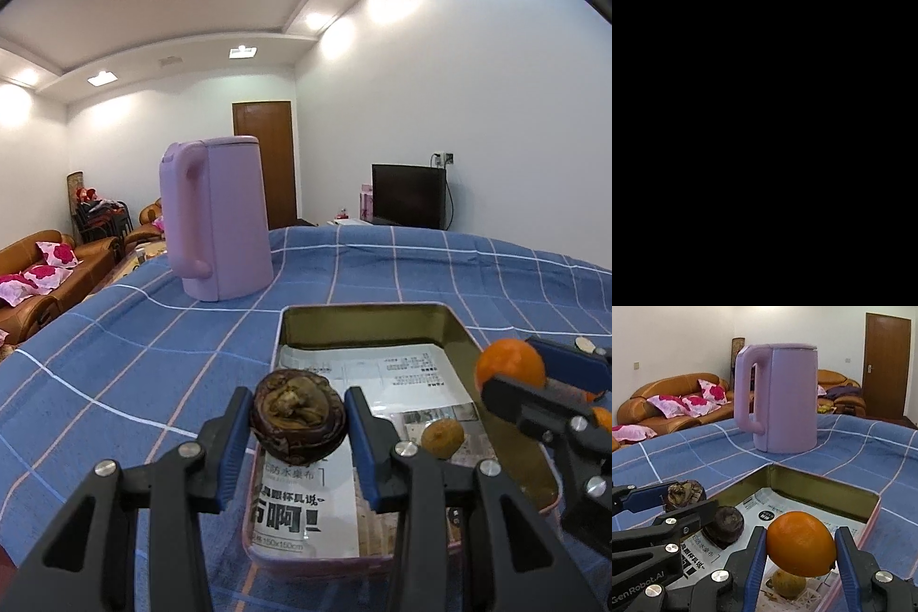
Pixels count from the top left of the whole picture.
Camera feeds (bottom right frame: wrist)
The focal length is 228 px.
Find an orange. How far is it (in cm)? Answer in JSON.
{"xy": [801, 545], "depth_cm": 10.6}
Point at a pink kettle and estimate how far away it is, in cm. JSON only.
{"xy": [786, 400], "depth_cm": 40.9}
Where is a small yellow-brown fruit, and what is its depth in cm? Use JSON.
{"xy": [786, 583], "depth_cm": 16.2}
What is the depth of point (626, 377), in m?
1.897
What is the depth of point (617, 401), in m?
1.867
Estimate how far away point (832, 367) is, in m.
3.922
